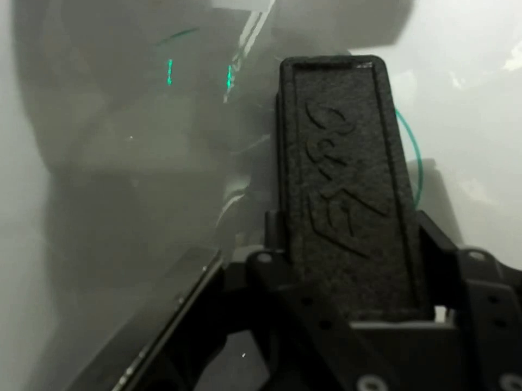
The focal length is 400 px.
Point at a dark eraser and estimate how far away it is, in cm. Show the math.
Location: (347, 200)
Edges: (280, 202), (408, 179)
Span in pixels = √((408 − 280)² + (202 − 179)²) = 130 px
Real span ≈ 4.8 cm
Depth = focal length × real span / span in pixels = 400 × 4.8 / 130 = 14.8 cm
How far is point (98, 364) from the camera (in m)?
0.080
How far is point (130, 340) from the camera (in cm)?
8.7
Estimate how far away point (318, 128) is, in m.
0.161
